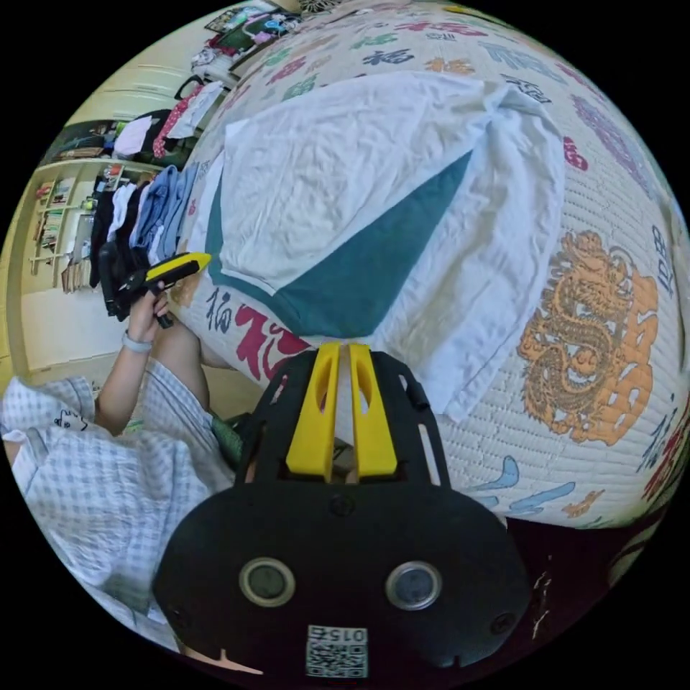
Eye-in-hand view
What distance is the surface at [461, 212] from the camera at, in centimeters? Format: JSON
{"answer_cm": 10}

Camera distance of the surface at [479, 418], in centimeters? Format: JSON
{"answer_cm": 12}

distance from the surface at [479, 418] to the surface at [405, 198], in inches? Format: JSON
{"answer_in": 7}

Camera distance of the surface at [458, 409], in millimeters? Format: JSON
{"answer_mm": 121}

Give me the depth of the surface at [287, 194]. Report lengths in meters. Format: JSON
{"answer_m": 0.17}

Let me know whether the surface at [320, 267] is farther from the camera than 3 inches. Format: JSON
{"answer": true}

